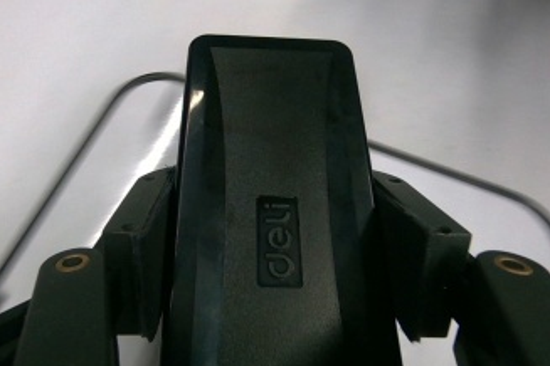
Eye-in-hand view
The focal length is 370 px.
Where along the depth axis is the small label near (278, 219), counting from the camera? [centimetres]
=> About 7.9 centimetres from the camera.
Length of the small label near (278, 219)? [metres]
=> 0.019 metres.
